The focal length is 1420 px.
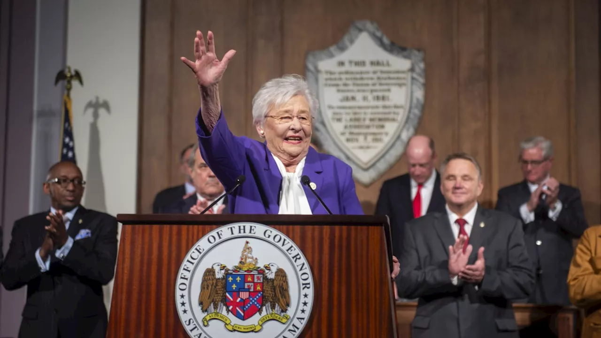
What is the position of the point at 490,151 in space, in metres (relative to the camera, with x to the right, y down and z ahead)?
(1.60, -0.15, 11.96)

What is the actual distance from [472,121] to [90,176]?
3.28 m

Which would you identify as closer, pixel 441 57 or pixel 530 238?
pixel 530 238

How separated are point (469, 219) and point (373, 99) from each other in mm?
4300

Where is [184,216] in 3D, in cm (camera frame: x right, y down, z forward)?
(-31, 13, 384)

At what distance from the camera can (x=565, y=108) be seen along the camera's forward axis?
39.0ft

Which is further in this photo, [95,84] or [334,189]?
[95,84]

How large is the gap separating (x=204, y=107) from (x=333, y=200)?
670 mm

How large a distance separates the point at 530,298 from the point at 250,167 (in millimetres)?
5408

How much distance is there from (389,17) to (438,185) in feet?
7.97

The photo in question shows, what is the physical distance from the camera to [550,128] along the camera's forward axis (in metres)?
11.9

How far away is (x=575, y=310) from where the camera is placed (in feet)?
25.9

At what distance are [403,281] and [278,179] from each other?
2572 millimetres

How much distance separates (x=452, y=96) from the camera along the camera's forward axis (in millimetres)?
12109

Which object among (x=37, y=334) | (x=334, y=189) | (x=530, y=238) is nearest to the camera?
(x=334, y=189)

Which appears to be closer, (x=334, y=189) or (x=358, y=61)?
(x=334, y=189)

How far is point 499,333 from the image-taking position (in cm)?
733

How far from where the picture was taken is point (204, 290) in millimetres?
3719

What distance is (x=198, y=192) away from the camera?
9.25m

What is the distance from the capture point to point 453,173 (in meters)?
8.12

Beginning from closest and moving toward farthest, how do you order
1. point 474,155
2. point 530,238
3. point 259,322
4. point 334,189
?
point 259,322, point 334,189, point 530,238, point 474,155

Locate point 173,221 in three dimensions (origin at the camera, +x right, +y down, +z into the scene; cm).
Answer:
(-34, 14, 387)

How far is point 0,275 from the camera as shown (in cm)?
848
